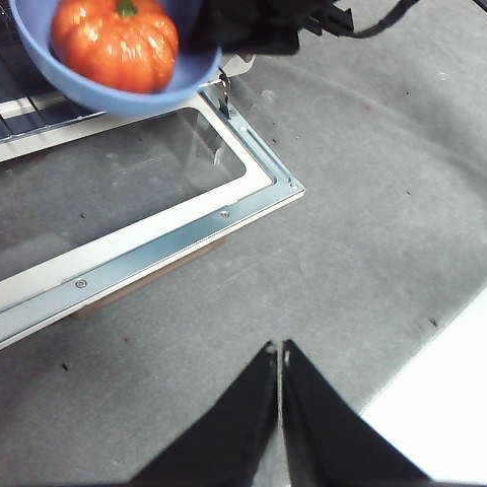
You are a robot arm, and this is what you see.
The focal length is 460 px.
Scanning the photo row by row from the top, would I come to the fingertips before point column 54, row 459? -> yes
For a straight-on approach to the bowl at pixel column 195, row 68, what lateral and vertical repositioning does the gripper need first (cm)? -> left by 6.5 cm, up by 7.3 cm
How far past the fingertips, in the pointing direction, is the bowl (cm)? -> 26.7 cm
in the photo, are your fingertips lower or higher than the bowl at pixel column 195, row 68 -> lower
